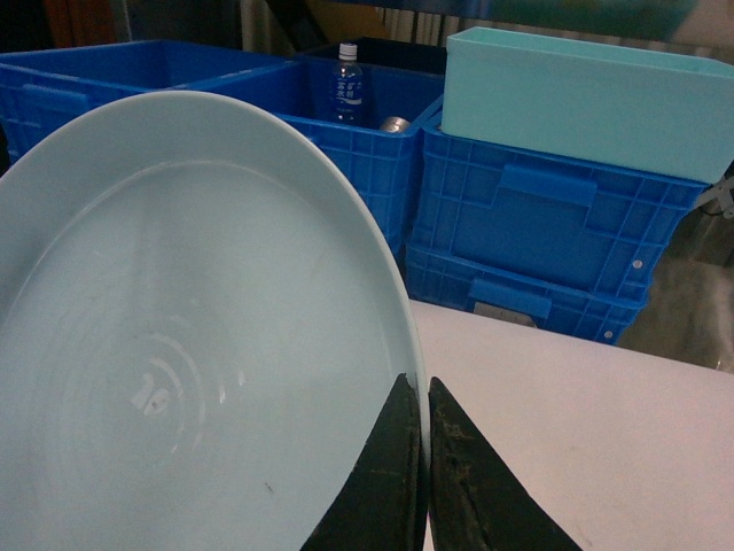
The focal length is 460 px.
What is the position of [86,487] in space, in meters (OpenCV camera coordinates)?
(-0.083, 0.058, 0.132)

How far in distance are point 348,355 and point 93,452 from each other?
8.7cm

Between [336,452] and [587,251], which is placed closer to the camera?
[336,452]

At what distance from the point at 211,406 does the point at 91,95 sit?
2.091 feet

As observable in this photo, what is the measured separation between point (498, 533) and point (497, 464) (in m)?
0.01

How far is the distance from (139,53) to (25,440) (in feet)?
3.25

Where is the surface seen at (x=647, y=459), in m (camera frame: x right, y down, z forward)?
(0.267, 0.169, 0.443)

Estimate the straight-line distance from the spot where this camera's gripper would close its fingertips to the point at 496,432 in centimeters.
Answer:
38.8

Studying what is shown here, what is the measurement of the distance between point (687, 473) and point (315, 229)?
0.49 metres

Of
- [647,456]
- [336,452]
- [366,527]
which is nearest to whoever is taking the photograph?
[366,527]

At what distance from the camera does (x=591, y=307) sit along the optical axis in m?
0.59

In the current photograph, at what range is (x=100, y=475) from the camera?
13.3 centimetres

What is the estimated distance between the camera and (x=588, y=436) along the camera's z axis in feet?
1.51

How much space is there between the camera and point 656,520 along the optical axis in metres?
0.39

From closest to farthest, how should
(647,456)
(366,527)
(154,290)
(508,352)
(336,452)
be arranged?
(366,527), (336,452), (154,290), (647,456), (508,352)

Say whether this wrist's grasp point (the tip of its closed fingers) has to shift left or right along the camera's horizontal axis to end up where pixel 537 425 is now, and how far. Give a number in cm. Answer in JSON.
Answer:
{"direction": "right", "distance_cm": 15.8}

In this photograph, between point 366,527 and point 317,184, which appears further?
point 317,184

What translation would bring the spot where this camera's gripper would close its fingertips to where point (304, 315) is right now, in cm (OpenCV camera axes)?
(-2.7, -1.5, 1.8)

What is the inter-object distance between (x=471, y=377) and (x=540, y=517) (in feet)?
1.51

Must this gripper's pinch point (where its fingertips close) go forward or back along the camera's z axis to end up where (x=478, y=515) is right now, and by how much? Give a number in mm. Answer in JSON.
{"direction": "back", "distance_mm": 38}

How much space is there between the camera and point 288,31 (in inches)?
53.57

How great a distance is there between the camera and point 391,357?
4.05 inches

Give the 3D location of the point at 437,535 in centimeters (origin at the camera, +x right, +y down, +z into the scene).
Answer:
(1.2, 4.5, 8.2)

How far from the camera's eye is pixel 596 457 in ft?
1.44

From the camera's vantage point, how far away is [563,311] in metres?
0.60

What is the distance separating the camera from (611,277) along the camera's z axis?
0.57 meters

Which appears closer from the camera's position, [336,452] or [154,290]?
[336,452]
